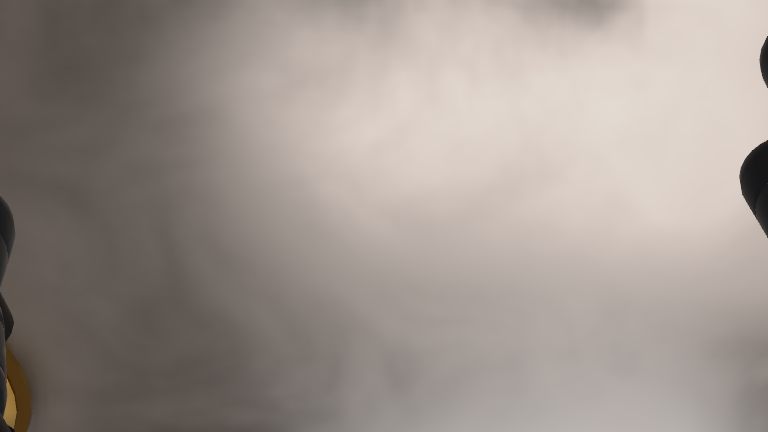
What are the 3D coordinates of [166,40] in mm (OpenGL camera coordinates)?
(-51, 41, -169)

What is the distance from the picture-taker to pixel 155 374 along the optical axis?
0.23 metres

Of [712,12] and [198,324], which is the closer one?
[712,12]

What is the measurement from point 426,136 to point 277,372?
0.09 metres

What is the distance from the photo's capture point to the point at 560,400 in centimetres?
24.1

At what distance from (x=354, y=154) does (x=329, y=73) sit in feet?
0.08

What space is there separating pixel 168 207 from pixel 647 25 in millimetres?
131

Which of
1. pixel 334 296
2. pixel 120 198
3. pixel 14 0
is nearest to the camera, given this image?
pixel 14 0

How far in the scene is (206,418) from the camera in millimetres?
238

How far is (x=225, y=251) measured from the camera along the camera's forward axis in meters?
0.20

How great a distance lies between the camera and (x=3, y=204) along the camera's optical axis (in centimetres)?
12.8

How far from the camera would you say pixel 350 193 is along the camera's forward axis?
194mm

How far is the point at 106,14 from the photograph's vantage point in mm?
165

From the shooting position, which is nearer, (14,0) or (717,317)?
(14,0)

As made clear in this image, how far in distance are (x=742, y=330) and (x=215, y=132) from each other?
0.569 feet

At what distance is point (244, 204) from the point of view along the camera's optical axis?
194 mm

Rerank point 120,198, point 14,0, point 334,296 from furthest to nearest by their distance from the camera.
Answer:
point 334,296
point 120,198
point 14,0

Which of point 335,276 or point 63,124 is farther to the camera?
point 335,276

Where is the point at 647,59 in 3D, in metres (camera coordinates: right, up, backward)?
(0.065, 0.039, -0.177)

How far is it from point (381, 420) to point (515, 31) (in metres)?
0.14

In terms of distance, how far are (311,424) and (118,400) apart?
0.06 m

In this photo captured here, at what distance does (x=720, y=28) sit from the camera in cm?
17.4

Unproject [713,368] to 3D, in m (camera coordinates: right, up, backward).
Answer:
(0.109, -0.050, -0.236)
